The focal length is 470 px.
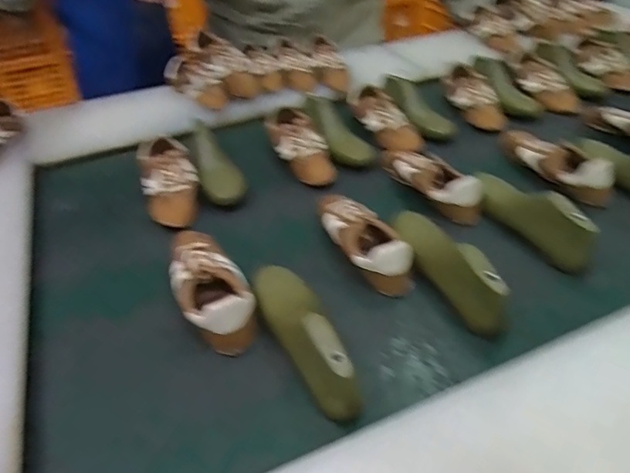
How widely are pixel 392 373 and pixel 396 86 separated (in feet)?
2.516

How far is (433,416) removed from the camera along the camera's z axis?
20.53 inches

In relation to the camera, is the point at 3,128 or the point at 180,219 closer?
the point at 180,219

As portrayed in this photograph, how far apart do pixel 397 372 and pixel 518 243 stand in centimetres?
33.8

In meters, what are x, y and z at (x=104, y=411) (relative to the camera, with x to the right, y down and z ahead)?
(-0.260, 0.216, 0.581)

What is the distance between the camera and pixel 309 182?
97.1 cm

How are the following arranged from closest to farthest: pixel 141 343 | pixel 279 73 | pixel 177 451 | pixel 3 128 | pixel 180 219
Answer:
1. pixel 177 451
2. pixel 141 343
3. pixel 180 219
4. pixel 3 128
5. pixel 279 73

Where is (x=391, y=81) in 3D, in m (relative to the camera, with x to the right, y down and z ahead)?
(0.198, -0.403, 1.224)

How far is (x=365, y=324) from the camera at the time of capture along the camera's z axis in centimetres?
75.0

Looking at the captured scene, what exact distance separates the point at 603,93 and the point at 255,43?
95.4cm

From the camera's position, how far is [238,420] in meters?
0.611

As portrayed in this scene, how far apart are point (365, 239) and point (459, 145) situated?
1.711 ft

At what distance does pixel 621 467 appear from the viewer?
46.2 centimetres

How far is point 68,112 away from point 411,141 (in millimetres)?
816

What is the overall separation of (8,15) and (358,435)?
8.950 feet

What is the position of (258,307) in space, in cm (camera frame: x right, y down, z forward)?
(-8.3, 10.4, 68.5)

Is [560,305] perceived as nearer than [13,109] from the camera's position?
Yes

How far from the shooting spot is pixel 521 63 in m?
1.289

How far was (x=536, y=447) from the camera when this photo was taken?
0.480 meters

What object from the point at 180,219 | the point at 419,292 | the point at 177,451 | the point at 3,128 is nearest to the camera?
the point at 177,451

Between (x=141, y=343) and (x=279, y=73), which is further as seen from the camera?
(x=279, y=73)

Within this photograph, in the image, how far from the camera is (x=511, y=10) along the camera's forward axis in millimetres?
1464

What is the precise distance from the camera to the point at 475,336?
2.146 ft
